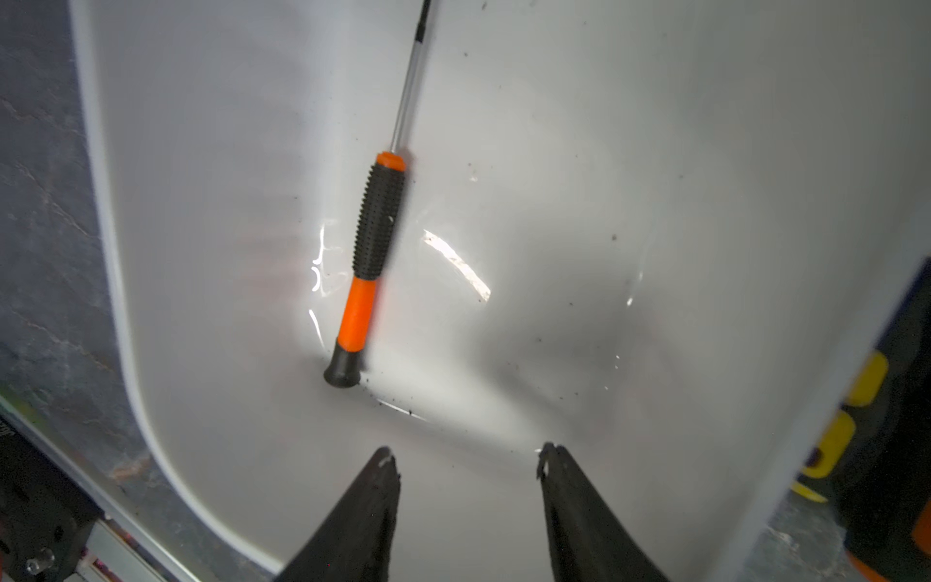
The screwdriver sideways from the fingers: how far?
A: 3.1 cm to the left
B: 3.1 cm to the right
A
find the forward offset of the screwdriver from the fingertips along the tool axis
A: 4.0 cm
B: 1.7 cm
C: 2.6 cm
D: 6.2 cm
D
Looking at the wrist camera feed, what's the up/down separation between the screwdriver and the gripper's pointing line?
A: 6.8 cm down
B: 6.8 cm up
B
